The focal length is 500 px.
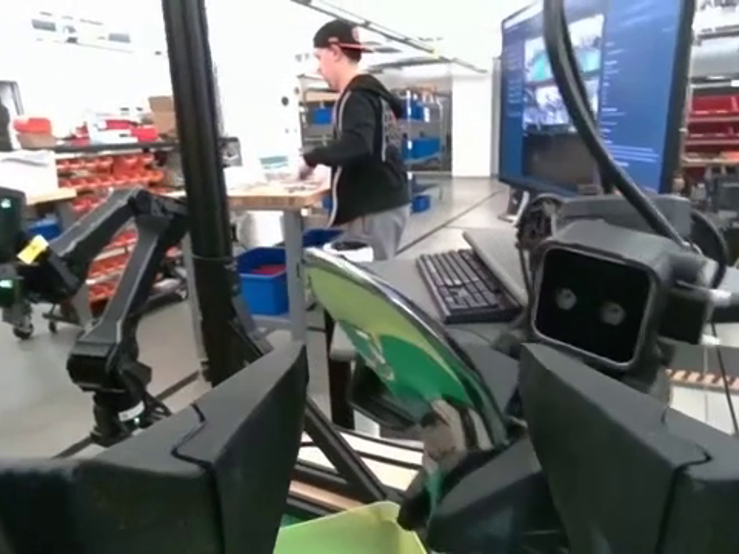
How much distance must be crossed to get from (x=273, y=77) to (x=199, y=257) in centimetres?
363.5

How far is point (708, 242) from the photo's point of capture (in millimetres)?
231

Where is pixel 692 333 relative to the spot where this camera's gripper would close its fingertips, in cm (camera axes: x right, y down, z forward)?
(10.5, 0.1, 6.8)

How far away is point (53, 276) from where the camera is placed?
1.921 ft

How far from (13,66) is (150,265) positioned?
3.721m

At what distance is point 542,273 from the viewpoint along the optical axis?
0.625ft

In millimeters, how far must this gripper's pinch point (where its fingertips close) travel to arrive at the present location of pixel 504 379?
95

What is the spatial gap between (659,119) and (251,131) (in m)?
3.425

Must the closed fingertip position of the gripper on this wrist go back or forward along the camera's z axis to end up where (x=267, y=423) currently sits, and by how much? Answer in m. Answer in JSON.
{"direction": "back", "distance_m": 0.029}

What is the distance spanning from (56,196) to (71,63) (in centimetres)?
149.7

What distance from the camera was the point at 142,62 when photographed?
399.9cm

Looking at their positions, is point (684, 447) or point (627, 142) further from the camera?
point (627, 142)

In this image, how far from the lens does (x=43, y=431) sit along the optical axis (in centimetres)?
219.6

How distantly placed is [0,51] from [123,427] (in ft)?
12.800

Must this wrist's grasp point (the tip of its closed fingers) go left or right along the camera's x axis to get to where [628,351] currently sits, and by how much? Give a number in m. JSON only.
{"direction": "right", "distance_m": 0.084}

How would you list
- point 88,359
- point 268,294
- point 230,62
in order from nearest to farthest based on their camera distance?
point 88,359, point 268,294, point 230,62

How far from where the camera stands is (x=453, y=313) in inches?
36.47

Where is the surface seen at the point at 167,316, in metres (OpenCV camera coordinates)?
(-1.414, 0.275, 3.463)

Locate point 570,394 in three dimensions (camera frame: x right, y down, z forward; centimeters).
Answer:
(3.5, 2.1, 8.7)

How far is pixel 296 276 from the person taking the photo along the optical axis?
88.15 inches

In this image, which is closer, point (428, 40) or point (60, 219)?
point (60, 219)

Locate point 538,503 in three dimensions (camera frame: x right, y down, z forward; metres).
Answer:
(0.046, 0.062, 0.135)

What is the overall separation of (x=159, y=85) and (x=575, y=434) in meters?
4.667

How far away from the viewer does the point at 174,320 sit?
11.155ft

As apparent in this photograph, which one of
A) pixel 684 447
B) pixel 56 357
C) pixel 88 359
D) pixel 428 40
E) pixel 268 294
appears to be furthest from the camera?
pixel 428 40

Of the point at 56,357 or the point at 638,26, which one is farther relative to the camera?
the point at 56,357

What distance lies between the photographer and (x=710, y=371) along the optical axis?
253.1cm
